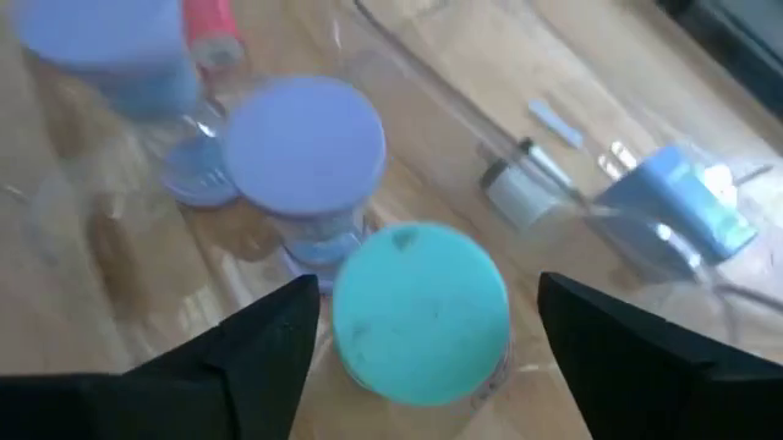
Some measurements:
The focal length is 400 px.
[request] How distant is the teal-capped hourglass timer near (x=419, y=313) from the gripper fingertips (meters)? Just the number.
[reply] 0.017
